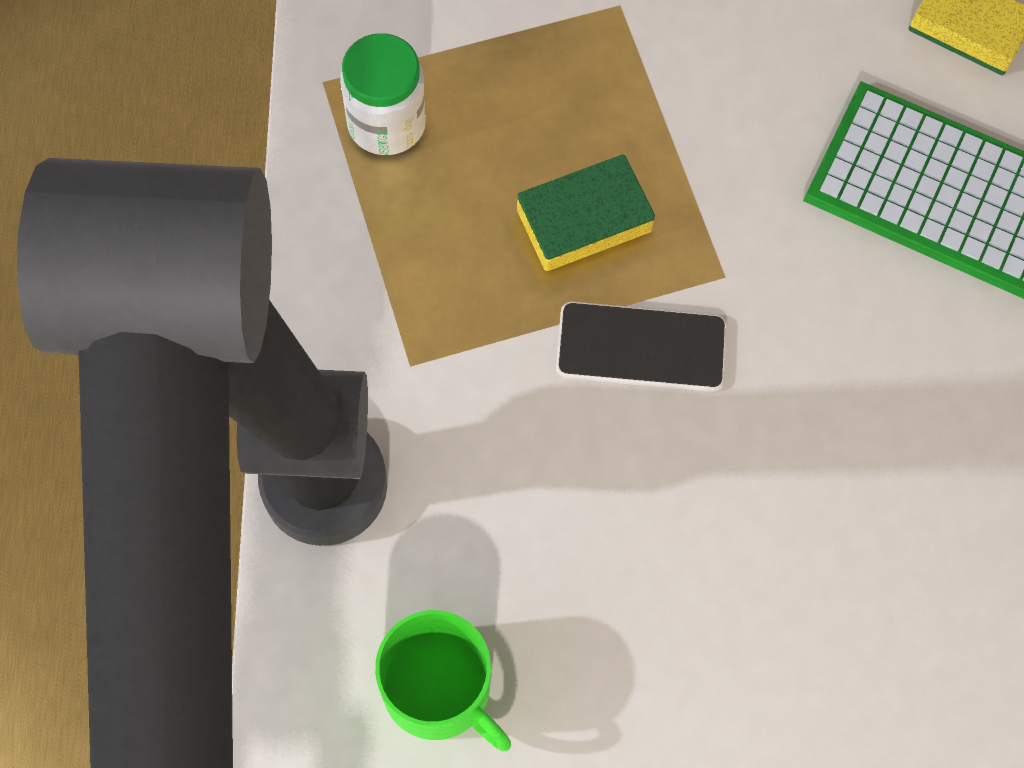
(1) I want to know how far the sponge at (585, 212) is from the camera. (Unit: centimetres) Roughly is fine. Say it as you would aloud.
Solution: one hundred thirty-six centimetres
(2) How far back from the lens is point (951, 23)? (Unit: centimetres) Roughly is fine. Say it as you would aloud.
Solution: one hundred forty-four centimetres
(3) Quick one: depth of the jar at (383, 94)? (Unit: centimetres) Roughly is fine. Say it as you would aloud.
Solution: one hundred thirty-two centimetres
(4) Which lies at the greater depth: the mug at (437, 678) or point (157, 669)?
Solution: the mug at (437, 678)
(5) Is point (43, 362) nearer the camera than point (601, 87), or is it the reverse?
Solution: point (601, 87)
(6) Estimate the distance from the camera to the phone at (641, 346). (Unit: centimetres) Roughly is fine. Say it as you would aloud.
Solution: one hundred thirty-four centimetres
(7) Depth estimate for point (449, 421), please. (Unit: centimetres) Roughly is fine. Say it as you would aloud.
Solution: one hundred thirty-two centimetres
